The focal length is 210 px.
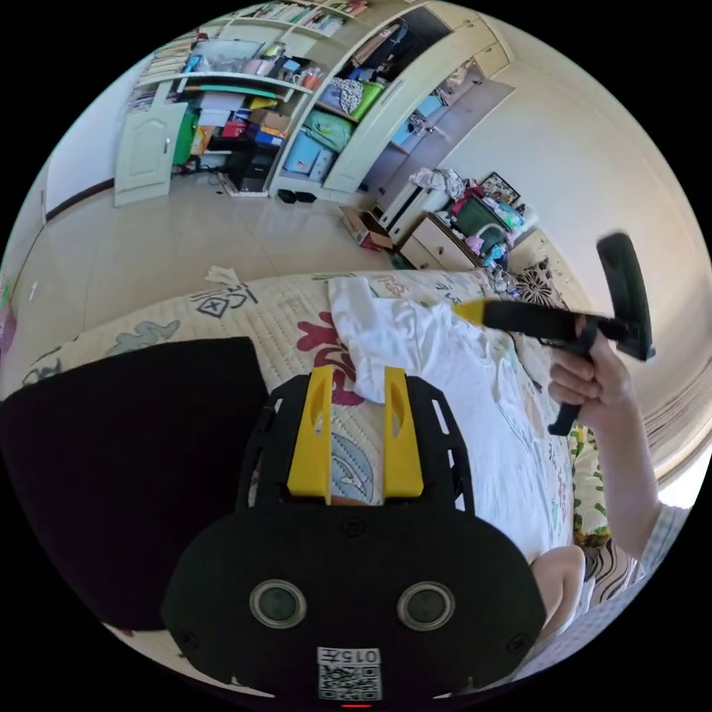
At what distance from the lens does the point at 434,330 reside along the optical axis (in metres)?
0.335

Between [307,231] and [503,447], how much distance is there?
1.297 m

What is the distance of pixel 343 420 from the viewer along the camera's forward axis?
17.6 cm

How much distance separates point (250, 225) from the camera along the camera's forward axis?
846 millimetres

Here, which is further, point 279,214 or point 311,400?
point 279,214

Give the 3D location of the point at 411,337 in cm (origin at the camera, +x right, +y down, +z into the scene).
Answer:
(7.7, -3.6, 29.0)

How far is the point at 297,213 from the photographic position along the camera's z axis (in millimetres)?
1104

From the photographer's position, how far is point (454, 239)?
1048 millimetres

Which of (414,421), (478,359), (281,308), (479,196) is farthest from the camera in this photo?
(479,196)

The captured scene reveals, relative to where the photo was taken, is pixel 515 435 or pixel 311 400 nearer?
pixel 311 400

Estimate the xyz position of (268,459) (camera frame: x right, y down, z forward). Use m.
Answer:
(-0.033, 0.035, 0.067)

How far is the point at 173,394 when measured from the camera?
83 millimetres

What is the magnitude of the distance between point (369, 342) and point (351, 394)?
0.064 meters

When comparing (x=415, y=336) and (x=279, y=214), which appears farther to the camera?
(x=279, y=214)

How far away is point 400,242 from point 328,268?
66.3cm

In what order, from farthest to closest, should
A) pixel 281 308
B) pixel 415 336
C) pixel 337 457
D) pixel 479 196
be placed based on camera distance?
pixel 479 196 > pixel 415 336 > pixel 281 308 > pixel 337 457

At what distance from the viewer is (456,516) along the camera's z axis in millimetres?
46

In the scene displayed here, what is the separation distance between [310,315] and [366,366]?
0.261ft

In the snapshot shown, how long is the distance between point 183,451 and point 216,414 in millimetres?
27

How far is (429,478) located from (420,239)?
143.3cm

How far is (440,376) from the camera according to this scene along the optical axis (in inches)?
10.99

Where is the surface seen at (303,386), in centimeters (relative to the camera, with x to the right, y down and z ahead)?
(-2.7, 1.2, 10.0)

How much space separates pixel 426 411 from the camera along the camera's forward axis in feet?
0.288
